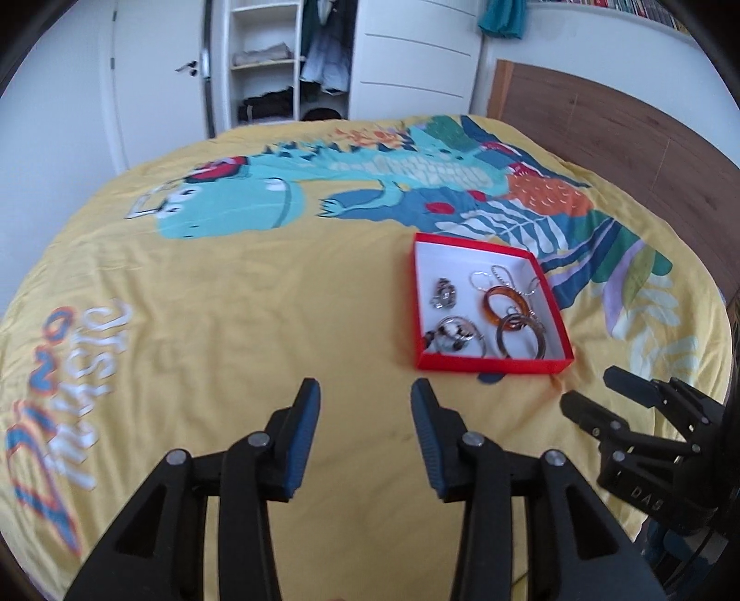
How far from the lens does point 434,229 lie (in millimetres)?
481

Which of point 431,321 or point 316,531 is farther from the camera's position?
point 431,321

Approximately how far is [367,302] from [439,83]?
5.228 ft

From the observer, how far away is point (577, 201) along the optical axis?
518mm

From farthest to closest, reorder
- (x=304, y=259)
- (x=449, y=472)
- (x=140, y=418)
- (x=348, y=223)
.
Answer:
(x=348, y=223)
(x=304, y=259)
(x=140, y=418)
(x=449, y=472)

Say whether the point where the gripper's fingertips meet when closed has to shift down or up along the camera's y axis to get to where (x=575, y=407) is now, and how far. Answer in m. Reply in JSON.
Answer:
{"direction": "down", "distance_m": 0.026}

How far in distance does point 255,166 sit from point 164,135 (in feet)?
5.195

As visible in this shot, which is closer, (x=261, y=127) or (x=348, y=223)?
(x=348, y=223)

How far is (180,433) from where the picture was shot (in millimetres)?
222

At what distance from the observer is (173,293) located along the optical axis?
346 mm

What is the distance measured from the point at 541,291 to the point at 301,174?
22.44 inches

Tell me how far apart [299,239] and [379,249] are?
0.128 metres

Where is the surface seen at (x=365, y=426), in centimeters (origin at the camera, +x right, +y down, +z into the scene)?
(-0.1, 10.8, 25.3)

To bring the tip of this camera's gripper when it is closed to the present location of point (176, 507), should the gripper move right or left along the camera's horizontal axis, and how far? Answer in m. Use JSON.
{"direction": "left", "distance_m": 0.046}

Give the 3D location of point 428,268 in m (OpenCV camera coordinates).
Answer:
(0.091, -0.063, 0.409)

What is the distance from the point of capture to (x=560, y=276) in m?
0.414

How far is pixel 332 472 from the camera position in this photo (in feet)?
0.722

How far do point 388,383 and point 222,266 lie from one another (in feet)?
0.957

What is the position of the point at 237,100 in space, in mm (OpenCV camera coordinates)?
(-745, -1222, 1176)

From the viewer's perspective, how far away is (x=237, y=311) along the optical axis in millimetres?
331

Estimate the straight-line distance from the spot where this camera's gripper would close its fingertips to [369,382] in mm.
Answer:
159

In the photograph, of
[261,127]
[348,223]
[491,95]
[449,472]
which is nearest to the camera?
[449,472]

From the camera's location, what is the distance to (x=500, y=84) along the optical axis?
996 mm

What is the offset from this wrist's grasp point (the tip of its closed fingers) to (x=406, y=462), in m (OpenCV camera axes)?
(0.037, 0.102, 0.100)

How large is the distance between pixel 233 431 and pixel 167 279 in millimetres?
275

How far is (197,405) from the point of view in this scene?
0.808 ft

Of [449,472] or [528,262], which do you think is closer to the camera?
[449,472]
